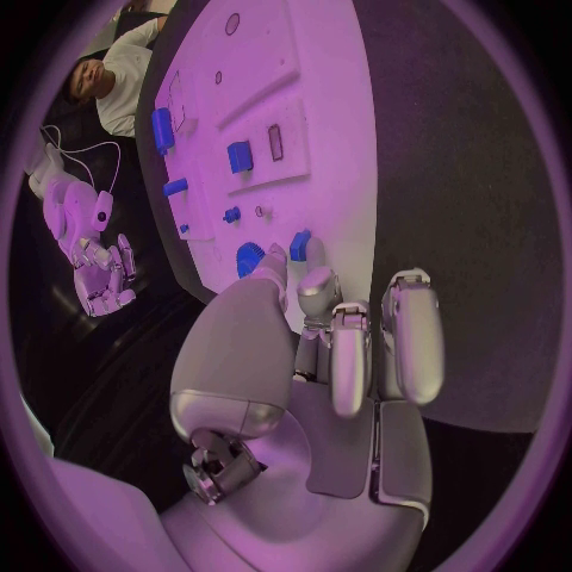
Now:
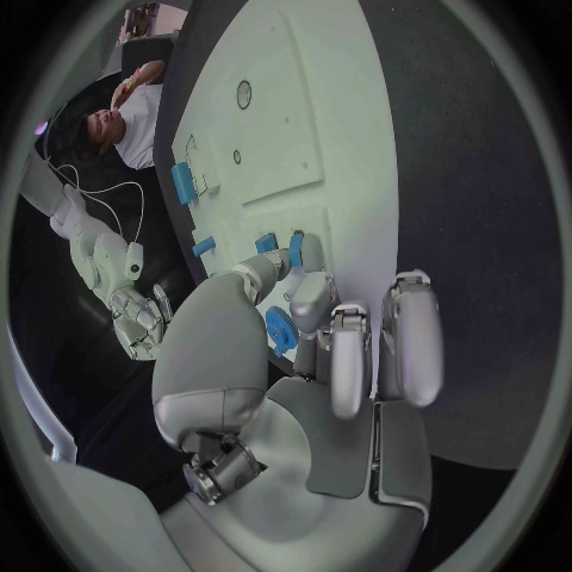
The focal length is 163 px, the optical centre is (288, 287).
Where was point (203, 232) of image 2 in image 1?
[176, 181]
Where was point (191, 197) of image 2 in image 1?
[167, 141]
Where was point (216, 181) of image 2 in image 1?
[195, 115]
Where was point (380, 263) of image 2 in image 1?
[362, 146]
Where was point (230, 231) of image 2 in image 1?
[204, 165]
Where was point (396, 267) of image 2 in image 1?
[379, 146]
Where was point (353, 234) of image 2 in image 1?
[331, 119]
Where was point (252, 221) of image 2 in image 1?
[226, 138]
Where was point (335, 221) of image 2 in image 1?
[312, 110]
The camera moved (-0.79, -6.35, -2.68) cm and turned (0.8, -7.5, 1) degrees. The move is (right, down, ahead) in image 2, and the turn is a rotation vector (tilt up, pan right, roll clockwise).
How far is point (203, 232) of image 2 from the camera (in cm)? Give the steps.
Match in image 1: (176, 181)
Lens distortion: too large to triangulate
Estimated depth ≈ 28.4 cm
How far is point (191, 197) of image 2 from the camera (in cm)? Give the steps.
Match in image 1: (167, 141)
Lens distortion: too large to triangulate
Estimated depth ≈ 23.8 cm
